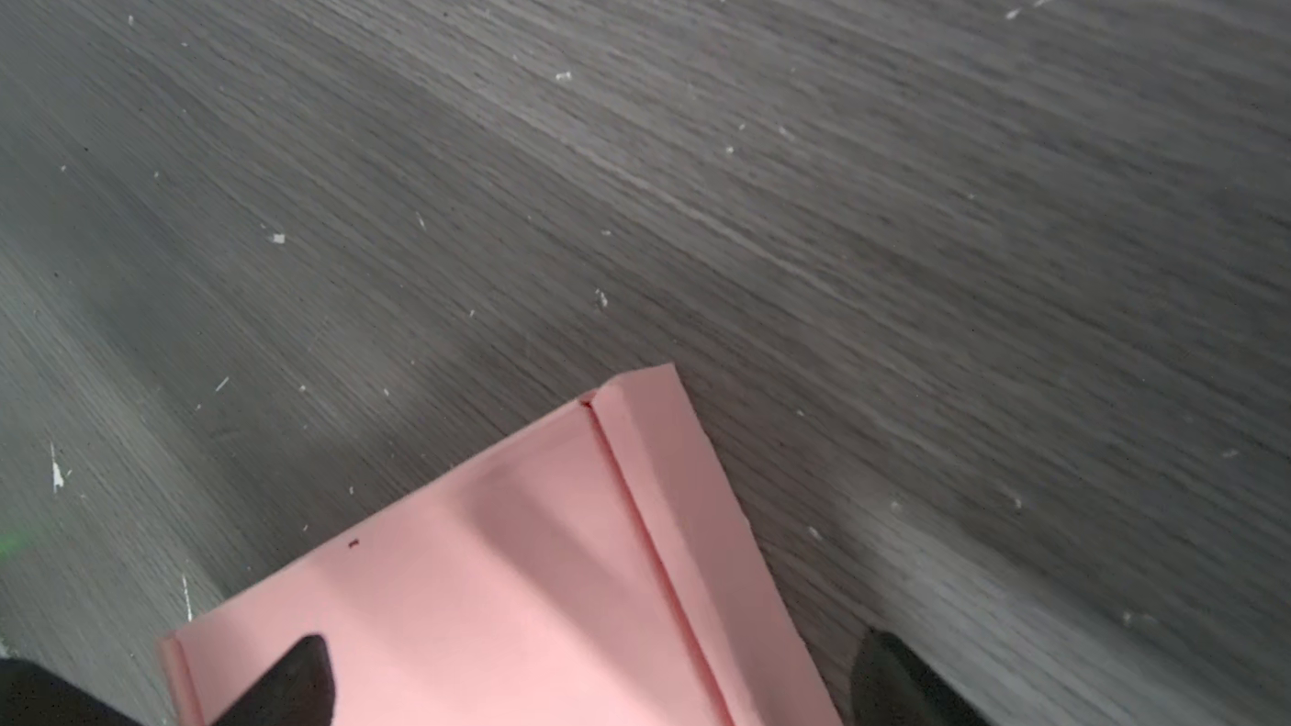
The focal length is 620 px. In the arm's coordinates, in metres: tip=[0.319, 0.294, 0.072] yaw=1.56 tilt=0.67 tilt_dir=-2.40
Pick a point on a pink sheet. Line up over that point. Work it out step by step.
Pink sheet: pixel (586, 698)
Spot straight below the gripper: (633, 620)
Gap right in the picture ≈ -0.010 m
Gap up in the picture ≈ -0.016 m
Picture right, in the arm's axes = (cos(yaw), sin(yaw)) = (cos(1.56), sin(1.56)) = (0.011, 1.000)
Picture up, in the arm's axes = (-sin(yaw), cos(yaw)) = (-1.000, 0.011)
Move = gap right × picture right + gap up × picture up = -0.010 × (0.011, 1.000) + (-0.016) × (-1.000, 0.011) = (0.016, -0.010) m
New position = tip + move = (0.319, 0.294) + (0.016, -0.010) = (0.335, 0.284) m
Distance to move = √(0.016² + (-0.010)²) = 0.019 m
Already lined up (within 0.02 m)? 0.019 < 0.02, so yes
